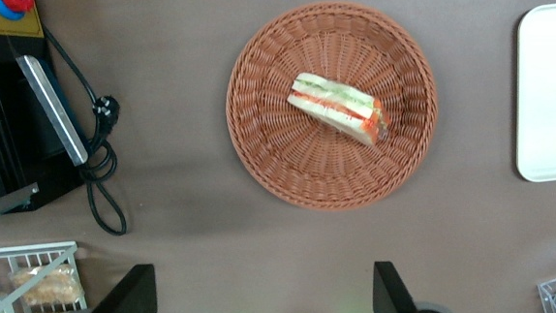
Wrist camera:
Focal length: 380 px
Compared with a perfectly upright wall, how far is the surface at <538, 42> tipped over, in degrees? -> 88°.
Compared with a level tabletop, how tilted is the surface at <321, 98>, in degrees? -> 50°.
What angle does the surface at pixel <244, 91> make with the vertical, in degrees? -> 31°.
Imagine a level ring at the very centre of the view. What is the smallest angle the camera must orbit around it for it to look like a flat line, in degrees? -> 73°.
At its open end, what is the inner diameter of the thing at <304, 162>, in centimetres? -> 27.4 centimeters.
